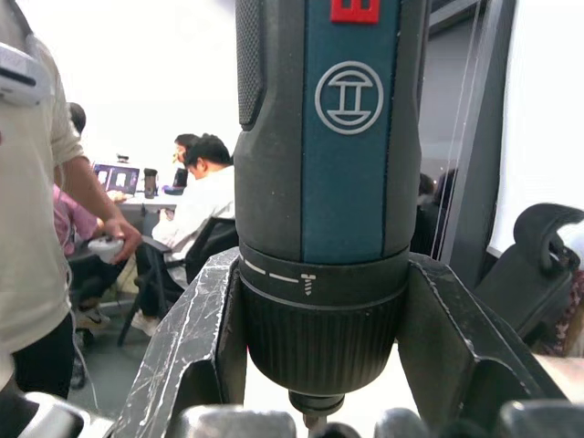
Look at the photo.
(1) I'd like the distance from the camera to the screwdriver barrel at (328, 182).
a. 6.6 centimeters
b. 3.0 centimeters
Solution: a. 6.6 centimeters
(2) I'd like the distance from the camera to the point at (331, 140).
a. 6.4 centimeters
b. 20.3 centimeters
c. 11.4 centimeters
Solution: a. 6.4 centimeters
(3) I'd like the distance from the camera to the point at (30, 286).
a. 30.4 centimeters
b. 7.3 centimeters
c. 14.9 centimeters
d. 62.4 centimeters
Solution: d. 62.4 centimeters
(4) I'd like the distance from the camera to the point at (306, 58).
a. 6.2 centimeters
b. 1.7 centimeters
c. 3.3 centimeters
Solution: a. 6.2 centimeters
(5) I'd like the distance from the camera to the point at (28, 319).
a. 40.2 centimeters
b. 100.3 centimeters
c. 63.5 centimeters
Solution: c. 63.5 centimeters
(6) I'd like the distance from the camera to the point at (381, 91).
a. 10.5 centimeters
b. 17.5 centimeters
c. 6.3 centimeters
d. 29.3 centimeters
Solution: c. 6.3 centimeters
